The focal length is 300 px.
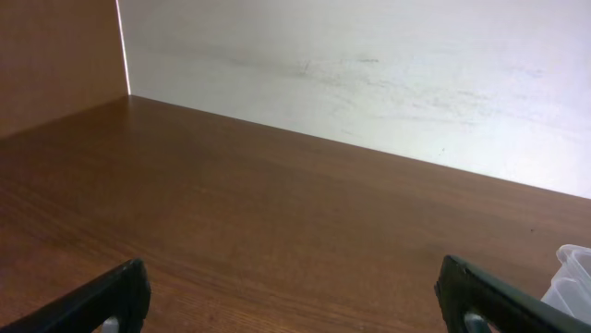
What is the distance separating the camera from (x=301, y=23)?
556 mm

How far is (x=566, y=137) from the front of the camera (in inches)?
20.64

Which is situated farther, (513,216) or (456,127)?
(456,127)

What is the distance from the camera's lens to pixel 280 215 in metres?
0.397

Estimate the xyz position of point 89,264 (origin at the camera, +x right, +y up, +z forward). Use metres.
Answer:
(-0.203, -0.095, 0.290)

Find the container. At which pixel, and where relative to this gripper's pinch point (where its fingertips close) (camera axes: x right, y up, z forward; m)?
(572,277), offset (0.220, -0.054, 0.141)

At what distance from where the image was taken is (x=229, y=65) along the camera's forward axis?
2.060 ft

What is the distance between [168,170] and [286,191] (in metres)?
0.182

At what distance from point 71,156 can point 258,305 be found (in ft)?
1.247

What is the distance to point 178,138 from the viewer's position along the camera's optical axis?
551 mm

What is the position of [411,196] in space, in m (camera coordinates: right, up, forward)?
(0.185, -0.048, 0.483)

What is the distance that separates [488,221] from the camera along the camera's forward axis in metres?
0.449

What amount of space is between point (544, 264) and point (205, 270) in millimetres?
419

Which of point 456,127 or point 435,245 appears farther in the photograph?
point 456,127

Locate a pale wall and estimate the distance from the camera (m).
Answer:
[370,75], 0.563 m

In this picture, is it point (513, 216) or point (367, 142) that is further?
point (367, 142)

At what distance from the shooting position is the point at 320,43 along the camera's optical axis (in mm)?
562

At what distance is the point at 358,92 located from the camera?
0.583 metres

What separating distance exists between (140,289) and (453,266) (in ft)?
0.307
